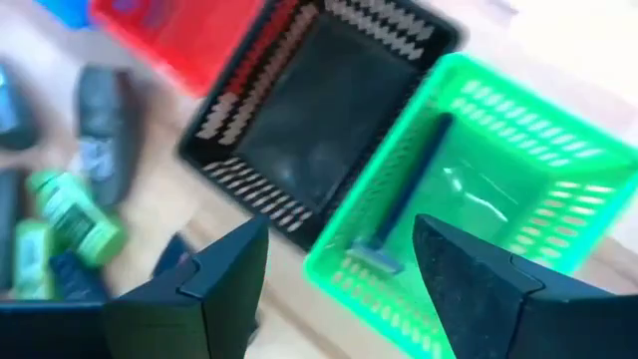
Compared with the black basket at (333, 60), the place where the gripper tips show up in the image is lower.
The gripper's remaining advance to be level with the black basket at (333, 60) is 16.6 cm.
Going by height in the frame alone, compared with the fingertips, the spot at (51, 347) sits lower.
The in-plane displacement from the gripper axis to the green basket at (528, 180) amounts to 13.1 cm right and 2.1 cm down.
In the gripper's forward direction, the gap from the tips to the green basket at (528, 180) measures 10.7 cm.
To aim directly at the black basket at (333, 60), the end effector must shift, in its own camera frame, up.
